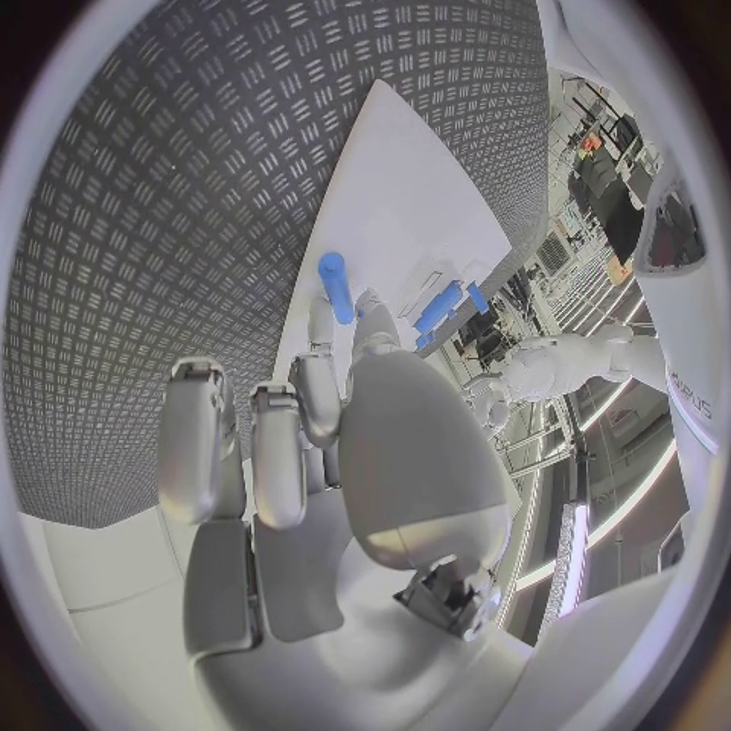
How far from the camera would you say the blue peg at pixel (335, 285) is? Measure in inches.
4.4 in.
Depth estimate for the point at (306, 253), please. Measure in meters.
0.100 m.
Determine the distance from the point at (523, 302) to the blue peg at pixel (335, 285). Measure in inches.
33.8 in.
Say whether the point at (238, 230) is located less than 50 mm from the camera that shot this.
No.
